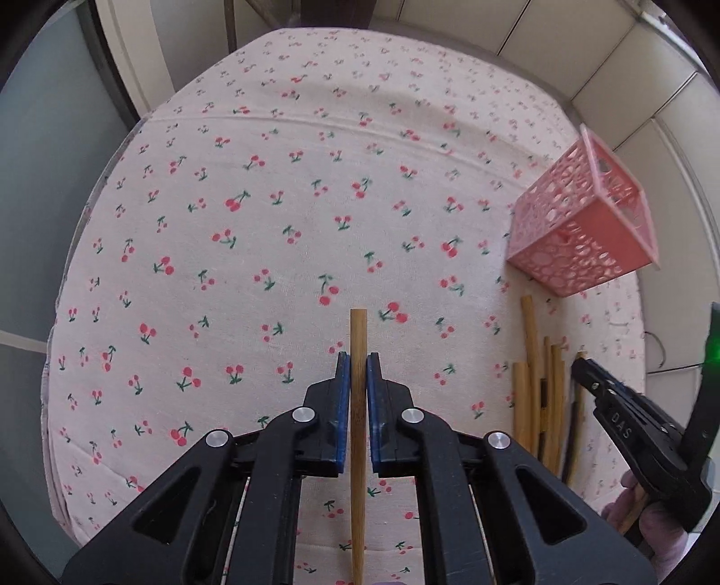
Q: So how far away from us is the table seen at (315, 134) in this picture?
(a) 31 inches
(b) 15 inches
(c) 8 inches
(d) 4 inches
A: (c) 8 inches
Q: Guess how far the spot at (250, 424) is from the lens.
(a) 12 inches
(b) 5 inches
A: (b) 5 inches
Q: If I'm looking through this camera, how far away is the spot at (188, 127)?
(a) 10 inches
(b) 7 inches
A: (b) 7 inches
Q: The spot at (439, 286) from the table seen at (315, 134), distance?
(a) 10 inches
(b) 4 inches
(c) 6 inches
A: (c) 6 inches
Q: Guess how far the spot at (439, 286) is from the lens.
(a) 33 inches
(b) 7 inches
(c) 15 inches
(d) 72 inches
A: (b) 7 inches
Q: Depth reading at the spot at (168, 289)?
(a) 6 inches
(b) 10 inches
A: (a) 6 inches
